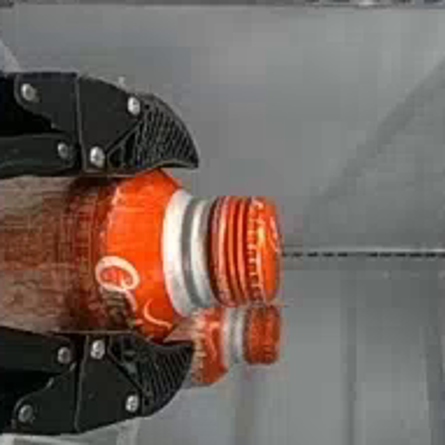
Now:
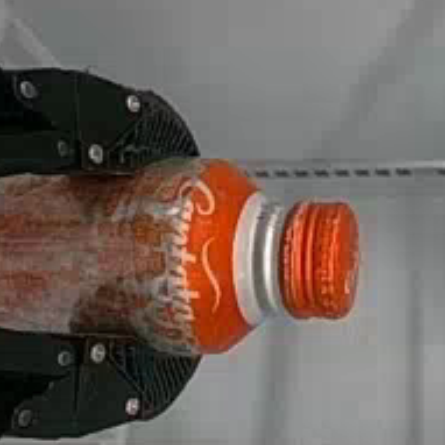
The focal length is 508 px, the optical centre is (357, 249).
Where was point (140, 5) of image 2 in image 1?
hidden
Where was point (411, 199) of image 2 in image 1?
[348, 272]
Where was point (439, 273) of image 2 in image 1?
[368, 328]
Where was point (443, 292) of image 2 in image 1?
[372, 341]
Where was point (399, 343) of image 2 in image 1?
[339, 380]
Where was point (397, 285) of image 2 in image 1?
[338, 337]
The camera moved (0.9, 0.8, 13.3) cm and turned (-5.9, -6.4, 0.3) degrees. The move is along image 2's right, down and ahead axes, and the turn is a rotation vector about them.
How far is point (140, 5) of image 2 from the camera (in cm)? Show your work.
Match in image 1: hidden, so can't triangulate
Depth ≈ 22.1 cm
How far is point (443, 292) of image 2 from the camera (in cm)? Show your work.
Match in image 1: (372, 341)
Lens distortion: small
Without the rotation = (372, 341) rotated by (5.9, 6.4, -0.3) degrees = (429, 288)
Shift in x = 429 − 443 = -14 px
Pixels from centre = 429 − 357 = 72 px
Depth = (focal length × move right − pixels from centre × move ahead) / shift = (508 × 0.9 − 72 × 13.3) / (-14) = (457.2 − 957.6) / (-14) = -500.4 / (-14) = 35.7 cm
